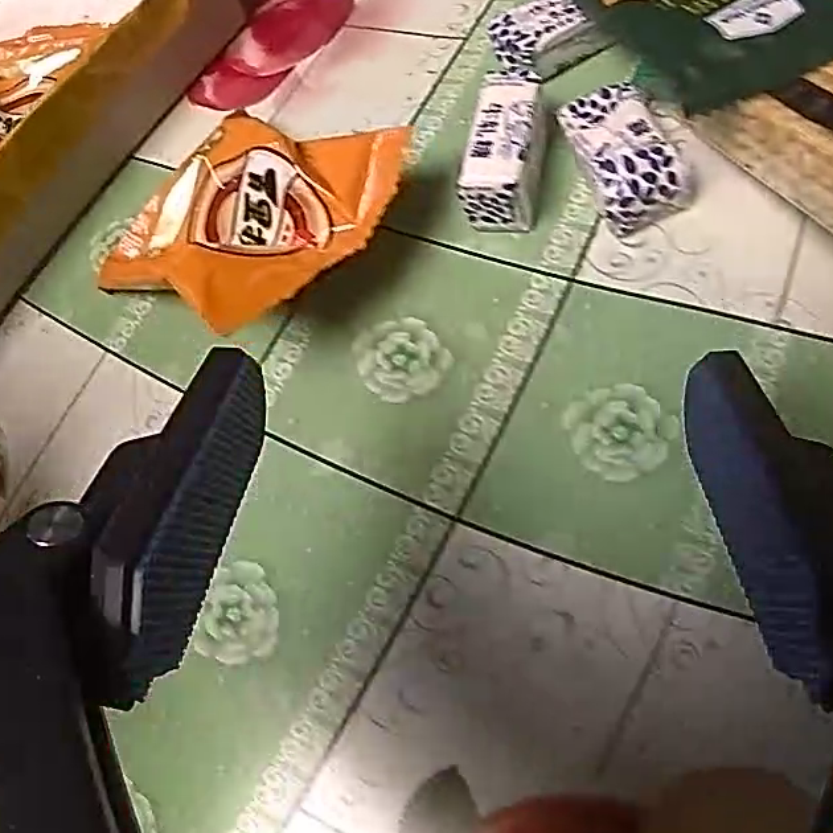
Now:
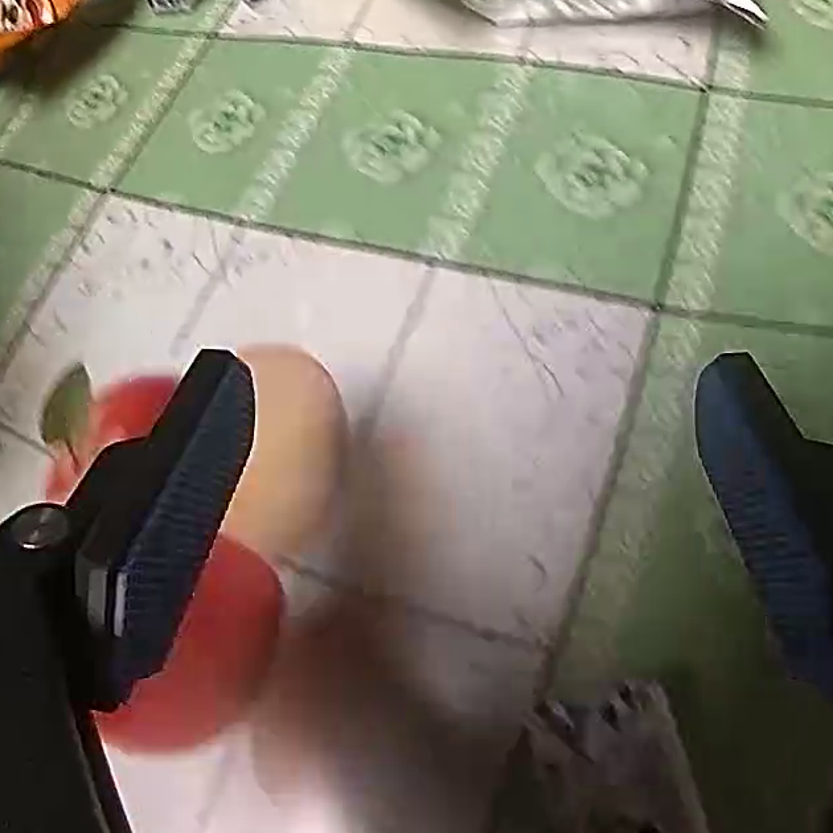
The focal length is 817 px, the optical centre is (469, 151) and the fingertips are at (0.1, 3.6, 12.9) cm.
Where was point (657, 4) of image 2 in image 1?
out of view
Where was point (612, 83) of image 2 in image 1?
out of view
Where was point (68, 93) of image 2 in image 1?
[356, 336]
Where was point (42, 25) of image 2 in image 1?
[315, 241]
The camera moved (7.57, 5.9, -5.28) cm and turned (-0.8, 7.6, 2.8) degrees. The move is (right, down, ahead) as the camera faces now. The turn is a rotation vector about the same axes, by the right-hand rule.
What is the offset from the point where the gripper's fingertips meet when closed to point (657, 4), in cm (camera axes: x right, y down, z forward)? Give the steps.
Same point in image 1: out of view, so can't triangulate
Estimated depth ≈ 18.9 cm
Right of the camera ≈ 4.5 cm
Down from the camera ≈ -3.5 cm
From the fingertips = (right, down, depth) - fingertips = (4.5, -3.5, 18.9) - (0.1, 3.6, 12.9) = (4.4, -7.1, 6.0) cm
If I closed now, would that point be between the fingertips? no
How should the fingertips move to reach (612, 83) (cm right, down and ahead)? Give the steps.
Same point in image 1: out of view, so can't triangulate
Estimated depth ≈ 18.8 cm
Right of the camera = (x - centre x) · depth / focal length = (612 - 469) · 18.8 / 817 = 3.3 cm
Down from the camera = (y - centre y) · depth / focal length = (83 - 151) · 18.8 / 817 = -1.6 cm
From the fingertips = (right, down, depth) - fingertips = (3.3, -1.6, 18.8) - (0.1, 3.6, 12.9) = (3.2, -5.2, 5.9) cm
If I closed now, would that point be between the fingertips? no
